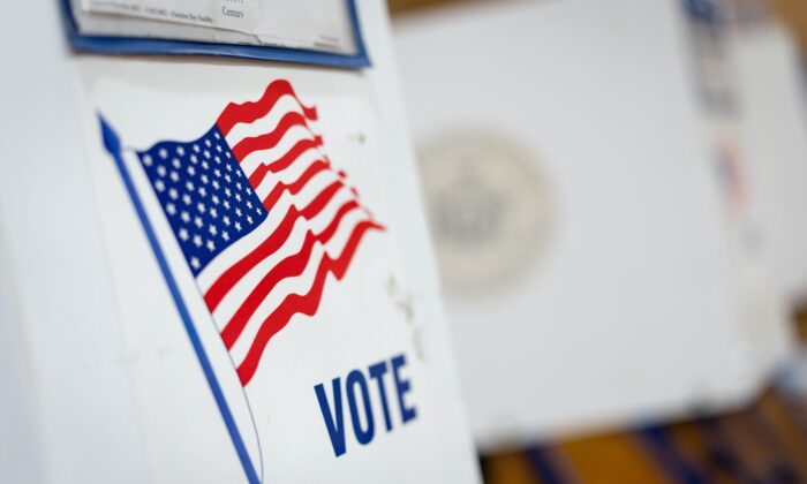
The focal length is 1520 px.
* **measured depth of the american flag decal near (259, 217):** 42.7 in
